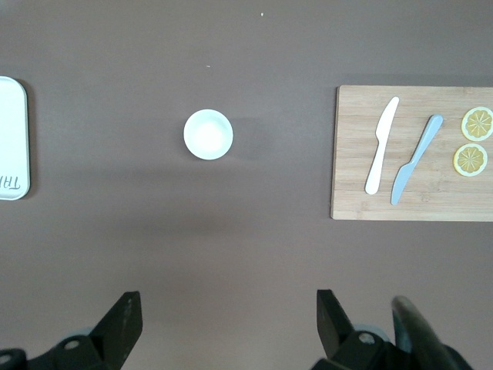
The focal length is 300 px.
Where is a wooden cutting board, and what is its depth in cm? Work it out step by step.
Position in the image: (437, 194)
Edges: (412, 220), (413, 86)
Size in pixels = √((413 − 412)² + (220 − 86)²) = 134 px
Real size ≈ 23.6 cm
Distance = focal length × real size ÷ size in pixels = 300 × 23.6 ÷ 134 = 52.8 cm
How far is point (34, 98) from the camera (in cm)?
53.2
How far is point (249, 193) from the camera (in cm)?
55.2
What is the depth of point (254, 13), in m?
0.51
